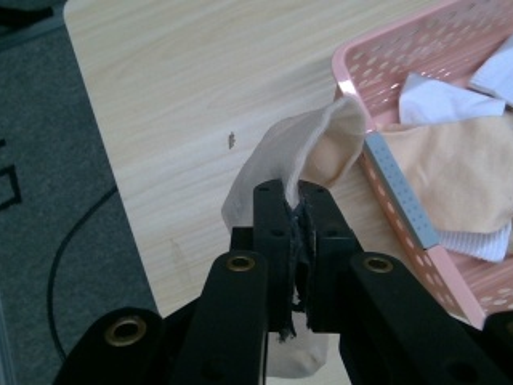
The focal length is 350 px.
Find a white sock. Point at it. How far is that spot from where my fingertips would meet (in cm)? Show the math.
Where the fingertips would meet: pixel (287, 215), depth ≈ 11.4 cm
White sock: pixel (436, 103), depth ≈ 29.5 cm
Ahead = object depth − fingertip depth = 29.5 − 11.4 = 18.1 cm
Right of the fingertips ≈ 14.3 cm
Down from the fingertips ≈ -8.4 cm
Distance = √(ahead² + right² + down²) = √(18.1² + 14.3² + (-8.4)²) = 24.5 cm
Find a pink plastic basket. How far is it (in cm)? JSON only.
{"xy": [438, 44], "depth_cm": 28.8}
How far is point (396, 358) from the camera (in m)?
0.05
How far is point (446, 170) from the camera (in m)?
0.26
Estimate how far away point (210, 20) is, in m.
0.35
